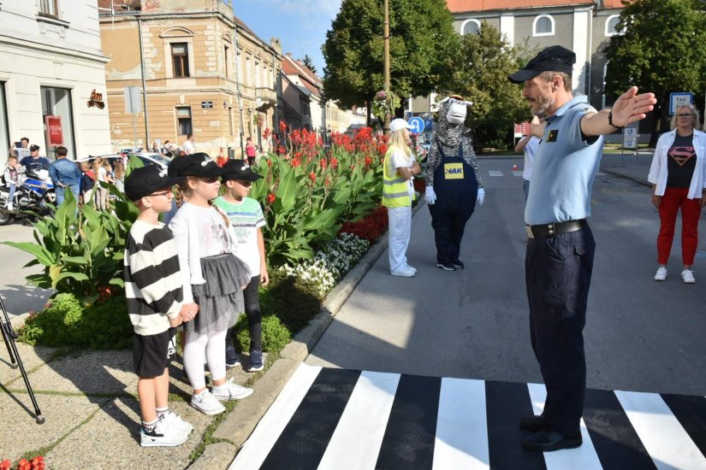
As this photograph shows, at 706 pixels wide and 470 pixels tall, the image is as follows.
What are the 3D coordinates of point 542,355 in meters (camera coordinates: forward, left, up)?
(3.65, -1.08, -0.69)

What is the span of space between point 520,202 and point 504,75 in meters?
30.8

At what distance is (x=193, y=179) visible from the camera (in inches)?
157

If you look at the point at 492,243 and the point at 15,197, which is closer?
the point at 492,243

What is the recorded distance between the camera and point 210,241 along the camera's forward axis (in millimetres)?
4137

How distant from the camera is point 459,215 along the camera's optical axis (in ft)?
27.1

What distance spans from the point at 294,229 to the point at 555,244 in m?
4.16

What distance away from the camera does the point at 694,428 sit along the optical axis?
3.90 meters

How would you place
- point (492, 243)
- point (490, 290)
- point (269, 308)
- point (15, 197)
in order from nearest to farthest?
1. point (269, 308)
2. point (490, 290)
3. point (492, 243)
4. point (15, 197)

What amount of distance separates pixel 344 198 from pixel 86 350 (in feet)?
13.9

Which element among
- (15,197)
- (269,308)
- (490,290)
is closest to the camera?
(269,308)

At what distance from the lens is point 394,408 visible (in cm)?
428

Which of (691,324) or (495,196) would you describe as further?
(495,196)

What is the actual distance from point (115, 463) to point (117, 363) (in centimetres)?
161

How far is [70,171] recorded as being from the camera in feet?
48.2

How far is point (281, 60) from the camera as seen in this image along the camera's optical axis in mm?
65750

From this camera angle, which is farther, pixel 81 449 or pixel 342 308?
pixel 342 308

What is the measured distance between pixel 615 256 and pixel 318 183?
14.0 ft

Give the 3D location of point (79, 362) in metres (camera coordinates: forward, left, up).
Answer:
(5.00, 2.14, -1.00)

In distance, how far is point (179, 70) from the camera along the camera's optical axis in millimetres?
44219

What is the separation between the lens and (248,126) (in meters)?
49.3

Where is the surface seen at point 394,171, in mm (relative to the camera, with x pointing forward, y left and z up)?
(7797, -511, 777)

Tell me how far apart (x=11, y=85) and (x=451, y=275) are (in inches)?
688
